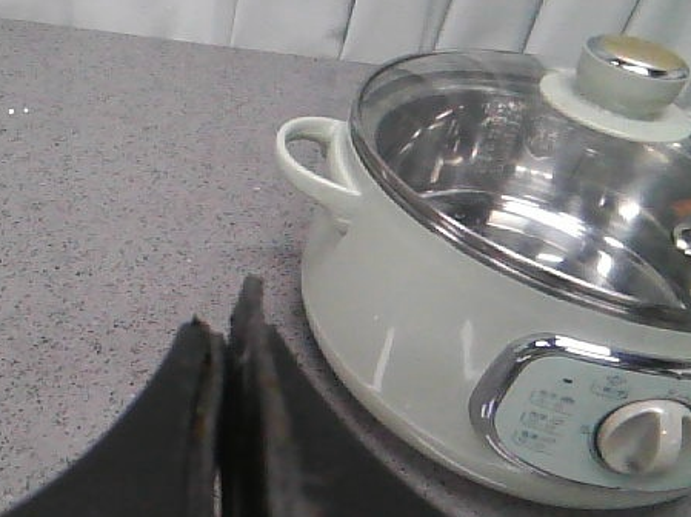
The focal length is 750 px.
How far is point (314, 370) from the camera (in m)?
0.422
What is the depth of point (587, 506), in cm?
34.3
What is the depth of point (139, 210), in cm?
51.9
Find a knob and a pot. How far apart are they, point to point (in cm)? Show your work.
Knob: at (644, 436), depth ≈ 30.0 cm
Pot: at (514, 274), depth ≈ 29.6 cm
Difference across the image ≈ 8.2 cm
Depth difference = 30.0 - 29.6 = 0.4 cm
Total distance = √(difference across the image² + depth difference²) = √(8.2² + 0.4²) = 8.2 cm
